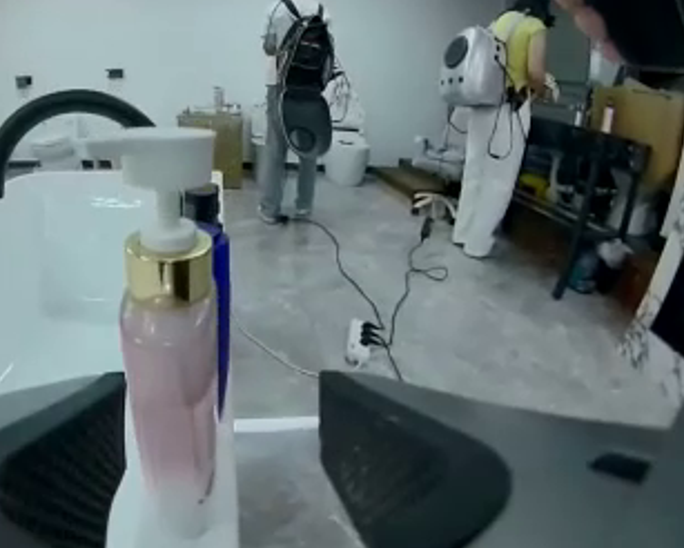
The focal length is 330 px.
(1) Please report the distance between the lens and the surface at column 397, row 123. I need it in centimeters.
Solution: 382.2 cm
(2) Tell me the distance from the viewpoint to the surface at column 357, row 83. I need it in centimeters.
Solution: 342.9 cm
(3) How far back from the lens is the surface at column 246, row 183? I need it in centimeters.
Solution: 308.5 cm
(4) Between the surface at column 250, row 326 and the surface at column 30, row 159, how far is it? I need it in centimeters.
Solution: 371.2 cm
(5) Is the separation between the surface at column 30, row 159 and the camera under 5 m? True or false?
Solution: True
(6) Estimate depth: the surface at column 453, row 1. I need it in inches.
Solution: 127.8 in
